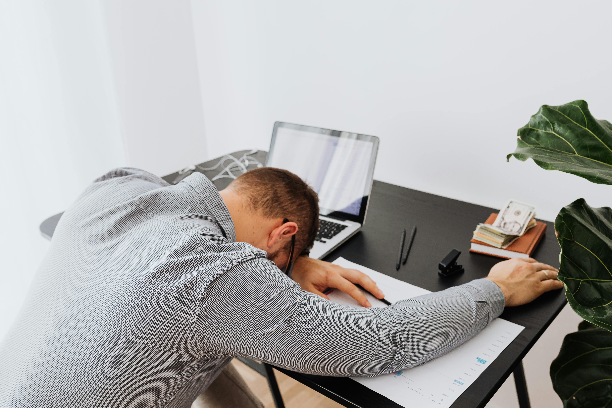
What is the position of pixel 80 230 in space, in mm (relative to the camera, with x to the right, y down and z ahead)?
(-428, 50, 846)

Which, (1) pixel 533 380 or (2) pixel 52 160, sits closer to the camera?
(1) pixel 533 380

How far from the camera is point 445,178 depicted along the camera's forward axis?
62.1 inches

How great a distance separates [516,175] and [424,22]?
1.90 feet

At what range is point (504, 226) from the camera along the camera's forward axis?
1212mm

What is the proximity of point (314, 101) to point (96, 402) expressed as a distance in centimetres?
143

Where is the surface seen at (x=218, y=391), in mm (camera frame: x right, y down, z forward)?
(-260, 559, 1326)

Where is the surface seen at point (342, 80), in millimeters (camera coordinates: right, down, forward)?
(142, -484, 1737)

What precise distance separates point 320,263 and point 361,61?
0.91 m

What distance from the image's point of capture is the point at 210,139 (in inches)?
96.8

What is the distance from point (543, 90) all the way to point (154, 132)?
1748 mm

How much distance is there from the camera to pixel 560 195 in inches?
53.4

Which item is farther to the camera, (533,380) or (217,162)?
(217,162)

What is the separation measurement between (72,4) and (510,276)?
196 cm

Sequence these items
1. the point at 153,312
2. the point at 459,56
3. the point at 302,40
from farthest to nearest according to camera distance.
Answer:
the point at 302,40, the point at 459,56, the point at 153,312

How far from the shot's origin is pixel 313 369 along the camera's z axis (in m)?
0.74

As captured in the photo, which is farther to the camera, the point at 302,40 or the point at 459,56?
the point at 302,40

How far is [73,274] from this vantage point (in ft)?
2.58

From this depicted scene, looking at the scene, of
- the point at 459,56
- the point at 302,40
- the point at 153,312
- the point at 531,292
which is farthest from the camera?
the point at 302,40

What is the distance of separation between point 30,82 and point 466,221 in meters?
1.76

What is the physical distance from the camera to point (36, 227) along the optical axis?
1950 mm

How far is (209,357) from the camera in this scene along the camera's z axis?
76cm

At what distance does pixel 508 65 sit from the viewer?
1.34 m
